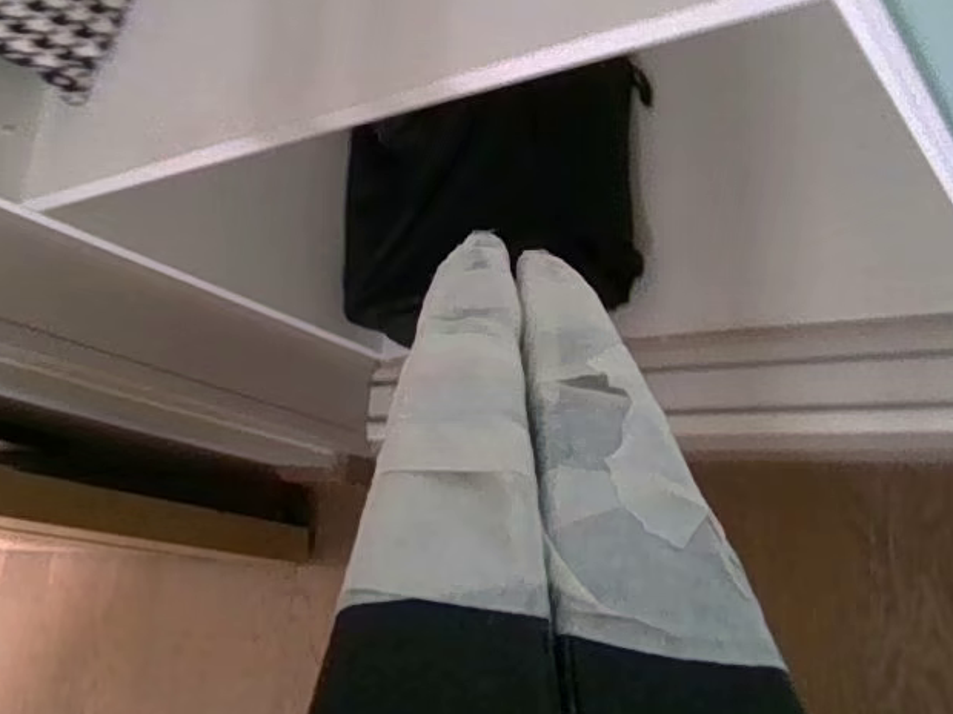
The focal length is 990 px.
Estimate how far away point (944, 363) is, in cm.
78.1
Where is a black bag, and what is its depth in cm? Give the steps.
Pixel: (506, 161)
Edges: (345, 232), (630, 180)
Apparent span = √((630 − 345)² + (232 − 180)²) = 290 px
Real span ≈ 30.7 cm
Distance = focal length × real span / apparent span = 990 × 30.7 / 290 = 104.8 cm
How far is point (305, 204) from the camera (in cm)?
103.8
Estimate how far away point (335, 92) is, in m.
0.583
